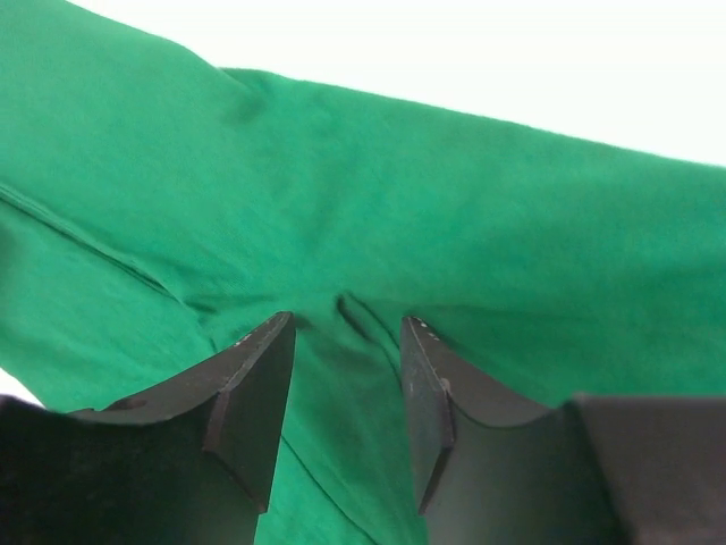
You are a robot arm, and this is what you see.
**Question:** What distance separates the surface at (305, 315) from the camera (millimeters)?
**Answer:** 172

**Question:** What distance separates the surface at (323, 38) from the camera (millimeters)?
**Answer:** 165

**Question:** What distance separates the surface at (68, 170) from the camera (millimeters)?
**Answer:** 226

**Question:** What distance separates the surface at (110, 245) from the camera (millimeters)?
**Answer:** 215

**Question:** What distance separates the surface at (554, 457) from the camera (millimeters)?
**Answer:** 44

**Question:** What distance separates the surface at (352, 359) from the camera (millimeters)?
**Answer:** 169

